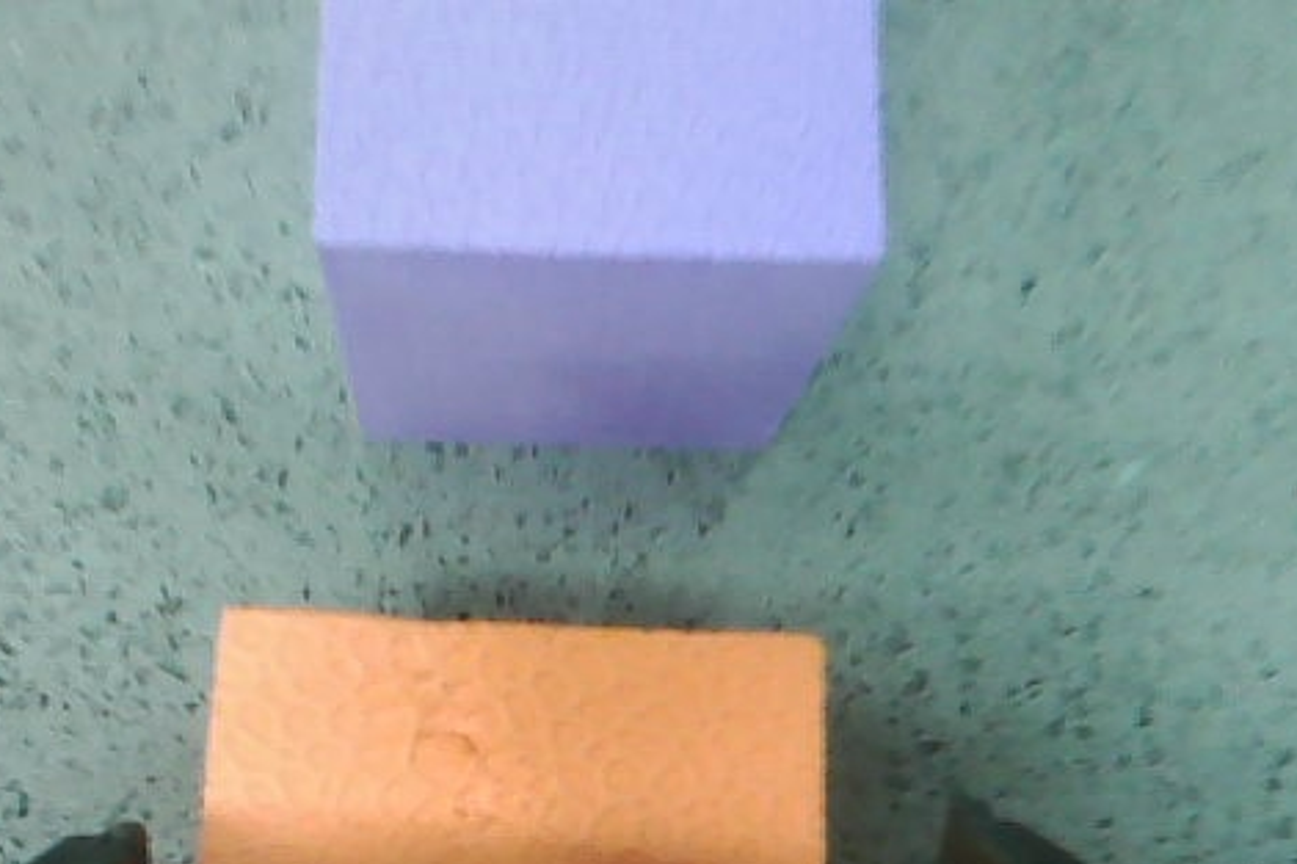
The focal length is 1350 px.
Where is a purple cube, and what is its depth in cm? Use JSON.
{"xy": [600, 213], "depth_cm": 14.4}
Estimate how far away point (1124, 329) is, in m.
0.208
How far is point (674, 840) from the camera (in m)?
0.129
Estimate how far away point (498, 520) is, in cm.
19.8
